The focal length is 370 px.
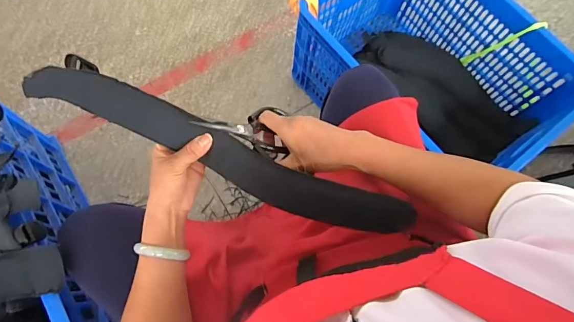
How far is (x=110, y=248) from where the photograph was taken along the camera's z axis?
1.754ft

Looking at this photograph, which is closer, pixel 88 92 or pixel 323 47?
pixel 88 92

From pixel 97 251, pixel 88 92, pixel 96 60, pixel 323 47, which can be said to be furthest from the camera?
pixel 96 60

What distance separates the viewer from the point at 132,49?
3.672 feet

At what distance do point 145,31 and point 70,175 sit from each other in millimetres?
493

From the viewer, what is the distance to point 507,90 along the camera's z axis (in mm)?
1025

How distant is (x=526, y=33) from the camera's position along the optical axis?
887 mm

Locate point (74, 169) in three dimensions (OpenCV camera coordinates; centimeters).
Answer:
(-58.2, 2.3, 99.6)

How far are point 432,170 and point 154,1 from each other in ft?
3.513

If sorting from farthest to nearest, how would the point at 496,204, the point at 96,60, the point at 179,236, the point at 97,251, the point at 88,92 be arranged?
the point at 96,60 > the point at 97,251 > the point at 179,236 > the point at 496,204 > the point at 88,92

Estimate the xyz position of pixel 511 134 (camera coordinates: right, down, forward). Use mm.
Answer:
(621, -72, 1053)

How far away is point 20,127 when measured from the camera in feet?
2.792

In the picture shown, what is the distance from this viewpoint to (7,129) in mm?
755

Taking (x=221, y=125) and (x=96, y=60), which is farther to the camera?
(x=96, y=60)

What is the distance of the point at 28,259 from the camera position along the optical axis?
18.32 inches

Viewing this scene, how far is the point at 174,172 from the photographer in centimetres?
44.0

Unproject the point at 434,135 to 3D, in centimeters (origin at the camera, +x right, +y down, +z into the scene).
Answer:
(40.8, -7.1, 104.9)

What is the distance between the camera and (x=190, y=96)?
109.3 cm

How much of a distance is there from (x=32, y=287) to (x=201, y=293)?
0.715ft

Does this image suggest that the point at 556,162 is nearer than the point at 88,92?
No

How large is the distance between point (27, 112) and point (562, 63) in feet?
4.486

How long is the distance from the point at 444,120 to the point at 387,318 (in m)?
0.885

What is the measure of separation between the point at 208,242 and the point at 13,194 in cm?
28.7
